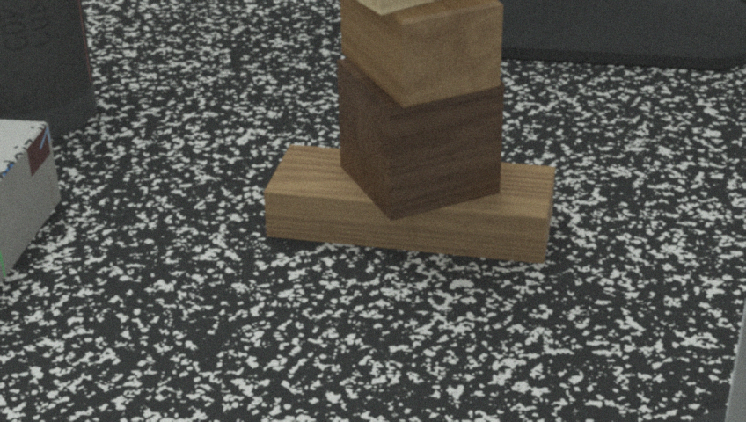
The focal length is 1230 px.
How far is the block at (462, 229) from where the picture was taken? Roughly is fine.
It's about 49cm away.
Which one's further back, the spot at (618, 322) or the spot at (652, 31)?
It would be the spot at (652, 31).
Tell me how far into the scene the spot at (484, 85) sits, measured from the camera. Roughly is fine.
The depth is 46cm.
Range to the spot at (10, 397)? Roughly is fine.
42cm from the camera.
please estimate depth for the spot at (223, 315)
Roughly is fine.
Estimated at 46cm.
